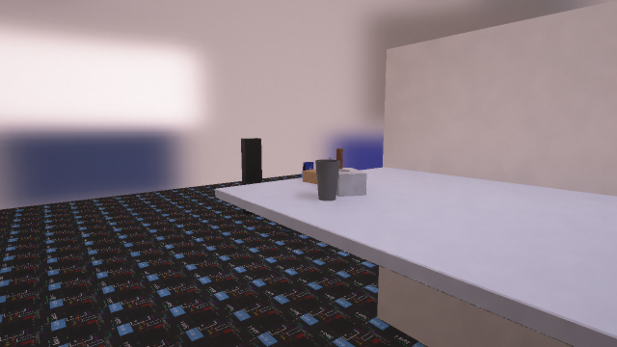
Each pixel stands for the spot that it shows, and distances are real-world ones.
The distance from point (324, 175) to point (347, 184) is 102 millimeters.
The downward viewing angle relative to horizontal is 9 deg.
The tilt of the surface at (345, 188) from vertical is 0 deg.
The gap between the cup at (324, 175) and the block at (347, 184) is 17 millimeters.
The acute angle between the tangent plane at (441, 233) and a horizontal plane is 0 deg.
